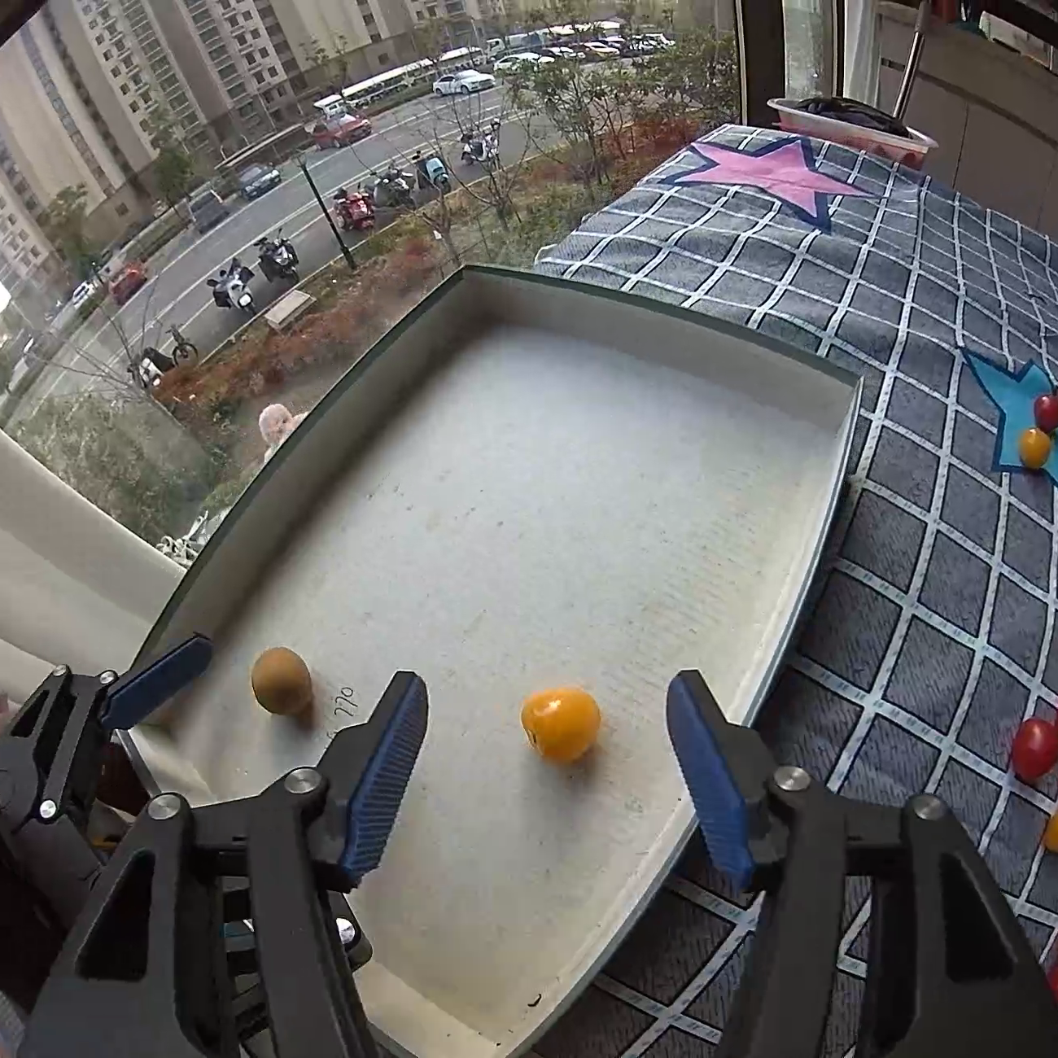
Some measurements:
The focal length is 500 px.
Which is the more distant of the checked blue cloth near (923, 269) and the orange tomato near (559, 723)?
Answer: The checked blue cloth.
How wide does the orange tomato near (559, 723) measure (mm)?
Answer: 24 mm.
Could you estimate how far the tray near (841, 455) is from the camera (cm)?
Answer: 15.4 cm.
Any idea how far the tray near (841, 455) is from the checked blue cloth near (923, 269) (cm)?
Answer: 24.9 cm.
